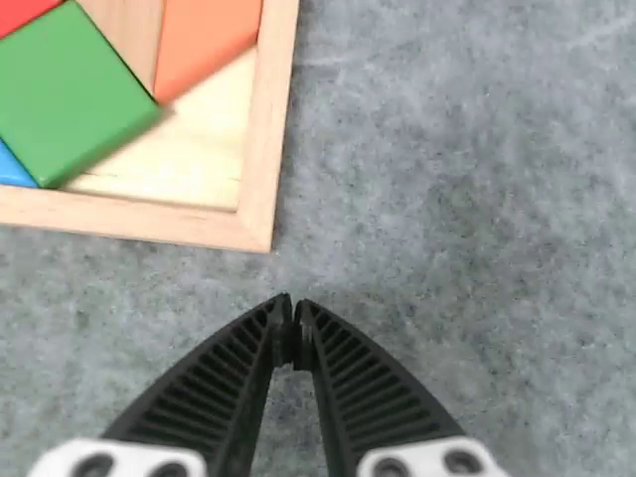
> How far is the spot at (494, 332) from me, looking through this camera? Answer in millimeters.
149 millimeters, roughly.
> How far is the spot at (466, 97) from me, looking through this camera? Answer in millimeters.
153 millimeters, roughly.
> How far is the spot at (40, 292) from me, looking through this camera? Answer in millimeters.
127 millimeters, roughly.
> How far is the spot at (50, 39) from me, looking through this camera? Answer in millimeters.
126 millimeters, roughly.
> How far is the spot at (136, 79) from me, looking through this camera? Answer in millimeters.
130 millimeters, roughly.
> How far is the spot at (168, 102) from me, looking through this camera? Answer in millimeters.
132 millimeters, roughly.
